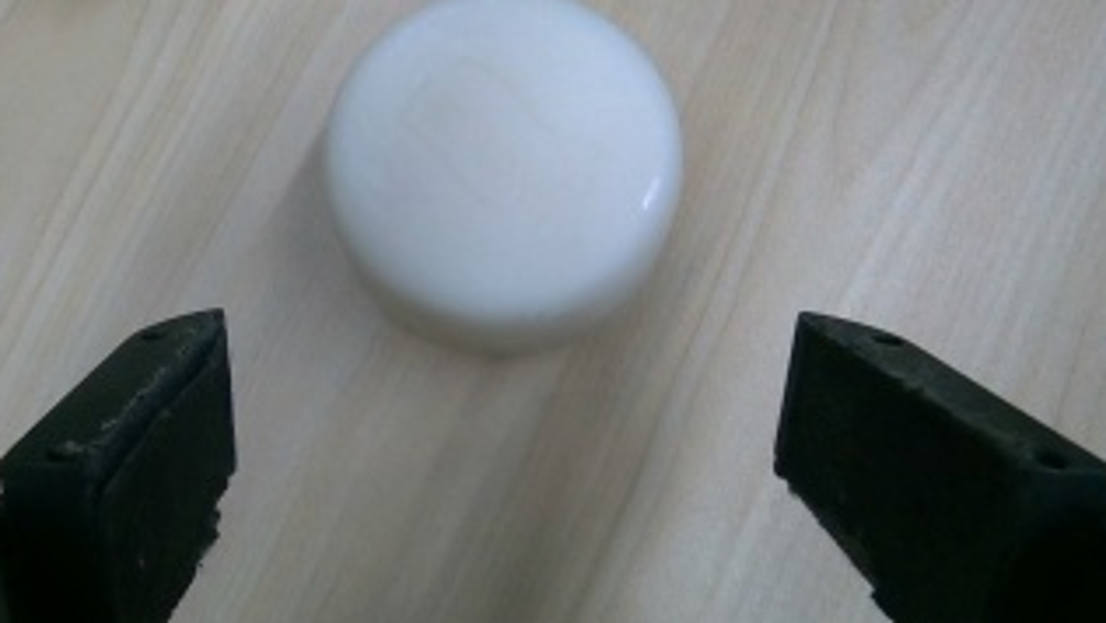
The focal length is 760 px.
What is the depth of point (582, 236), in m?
0.13
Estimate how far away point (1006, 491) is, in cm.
6.5
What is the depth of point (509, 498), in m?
0.16
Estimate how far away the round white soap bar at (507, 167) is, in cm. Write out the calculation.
True size ≈ 6.4 cm
Opposite edges: (343, 85), (662, 244)
Size in pixels = √((662 - 343)² + (244 - 85)²) = 356 px
Distance = focal length × true size / size in pixels = 760 × 6.4 / 356 = 13.7 cm
